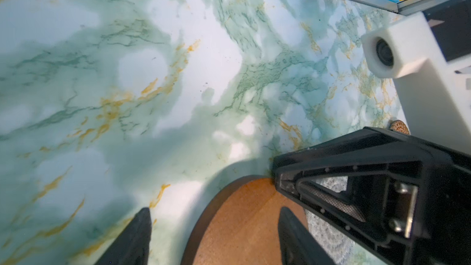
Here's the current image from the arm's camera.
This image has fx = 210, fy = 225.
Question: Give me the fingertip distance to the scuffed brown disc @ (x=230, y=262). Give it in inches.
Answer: 2.0

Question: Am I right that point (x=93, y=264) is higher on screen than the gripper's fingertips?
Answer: no

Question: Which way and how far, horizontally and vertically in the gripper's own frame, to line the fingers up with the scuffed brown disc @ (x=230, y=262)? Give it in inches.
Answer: 0.5 to the right and 1.9 down

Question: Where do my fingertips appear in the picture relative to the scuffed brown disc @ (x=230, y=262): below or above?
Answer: above

